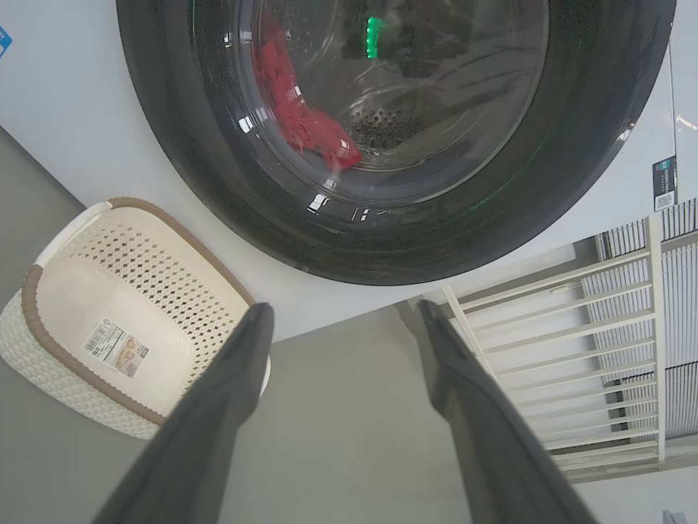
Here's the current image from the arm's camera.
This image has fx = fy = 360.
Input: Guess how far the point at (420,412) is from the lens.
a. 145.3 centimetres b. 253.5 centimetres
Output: a.
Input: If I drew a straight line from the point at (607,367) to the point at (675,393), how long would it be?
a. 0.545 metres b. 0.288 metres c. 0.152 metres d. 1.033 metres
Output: a.
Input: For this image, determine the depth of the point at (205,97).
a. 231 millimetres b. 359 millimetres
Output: b.
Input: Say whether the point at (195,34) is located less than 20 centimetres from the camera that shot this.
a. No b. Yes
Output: a.
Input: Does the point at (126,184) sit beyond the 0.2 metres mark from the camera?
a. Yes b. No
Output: a.
